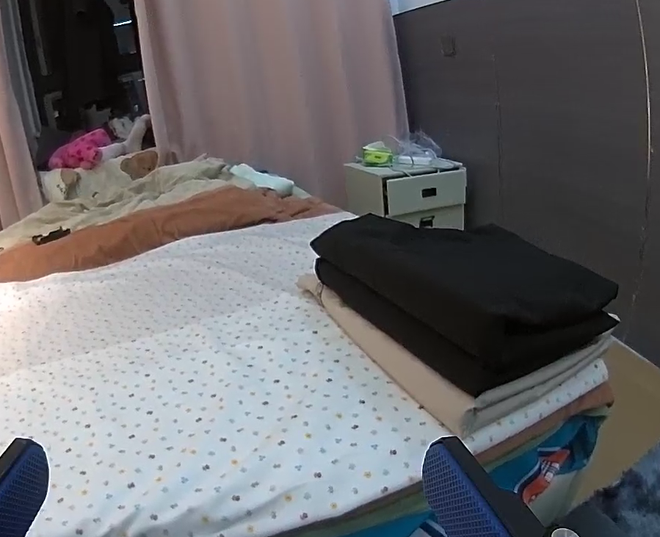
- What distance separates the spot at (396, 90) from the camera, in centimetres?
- 204.1 cm.
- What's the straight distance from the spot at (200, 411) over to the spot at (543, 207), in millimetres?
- 1442 mm.
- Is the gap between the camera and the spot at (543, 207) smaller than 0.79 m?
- No.
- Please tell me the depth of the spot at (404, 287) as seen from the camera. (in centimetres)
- 50.5 cm.
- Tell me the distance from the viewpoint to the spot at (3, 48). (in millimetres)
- 1359 mm.
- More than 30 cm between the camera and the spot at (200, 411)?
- Yes.
